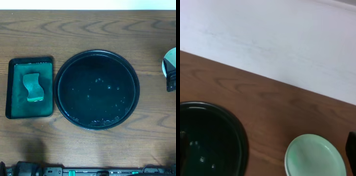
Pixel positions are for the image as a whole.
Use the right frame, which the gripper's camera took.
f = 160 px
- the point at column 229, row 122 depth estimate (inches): 21
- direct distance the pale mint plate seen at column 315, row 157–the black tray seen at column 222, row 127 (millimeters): 314
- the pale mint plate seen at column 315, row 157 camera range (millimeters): 504
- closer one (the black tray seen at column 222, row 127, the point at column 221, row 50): black tray seen at column 222, row 127
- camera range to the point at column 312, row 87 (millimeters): 684
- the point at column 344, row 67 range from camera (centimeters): 58
